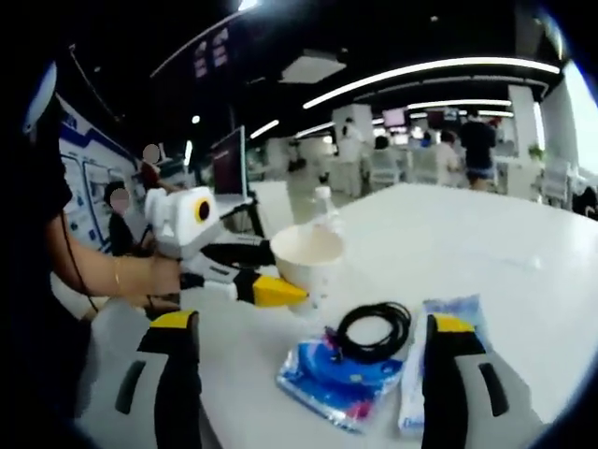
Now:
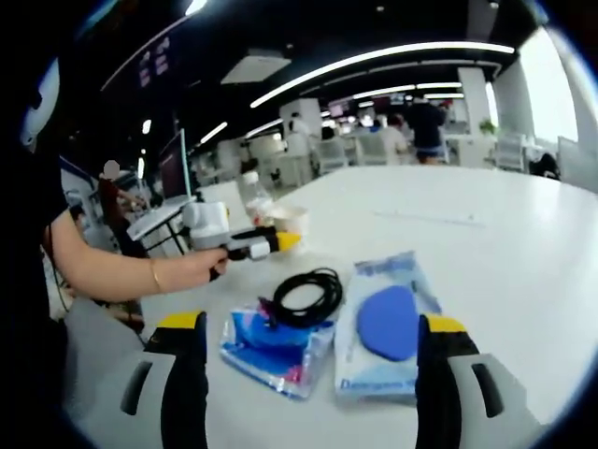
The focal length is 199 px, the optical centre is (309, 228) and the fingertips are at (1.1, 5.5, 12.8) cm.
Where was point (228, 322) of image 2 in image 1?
[292, 351]
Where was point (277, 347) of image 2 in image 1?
[345, 385]
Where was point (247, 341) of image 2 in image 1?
[309, 372]
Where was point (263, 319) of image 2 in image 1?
[329, 351]
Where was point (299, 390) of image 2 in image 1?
[359, 425]
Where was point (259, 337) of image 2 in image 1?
[324, 370]
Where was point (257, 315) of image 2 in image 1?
[321, 345]
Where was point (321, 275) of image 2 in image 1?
[390, 309]
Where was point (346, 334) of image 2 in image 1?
[411, 375]
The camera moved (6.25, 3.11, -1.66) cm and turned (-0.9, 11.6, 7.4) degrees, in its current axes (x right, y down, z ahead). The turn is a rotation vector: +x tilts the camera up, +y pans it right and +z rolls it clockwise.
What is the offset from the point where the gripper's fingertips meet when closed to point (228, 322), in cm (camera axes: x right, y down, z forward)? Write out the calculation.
Match in image 1: (292, 351)
Lens distortion: too large to triangulate
Estimated depth ≈ 22.7 cm
Right of the camera ≈ -10.7 cm
Down from the camera ≈ 12.4 cm
Offset = (right, down, depth) − fingertips = (-10.7, 12.4, 22.7) − (1.1, 5.5, 12.8) = (-11.8, 6.9, 9.9) cm
Between the fingers? no
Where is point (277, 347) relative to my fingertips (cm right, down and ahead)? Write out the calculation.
Match in image 1: (345, 385)
Lens distortion: too large to triangulate
Estimated depth ≈ 18.8 cm
Right of the camera ≈ -3.5 cm
Down from the camera ≈ 13.1 cm
Offset = (right, down, depth) − fingertips = (-3.5, 13.1, 18.8) − (1.1, 5.5, 12.8) = (-4.6, 7.6, 6.0) cm
Between the fingers? no
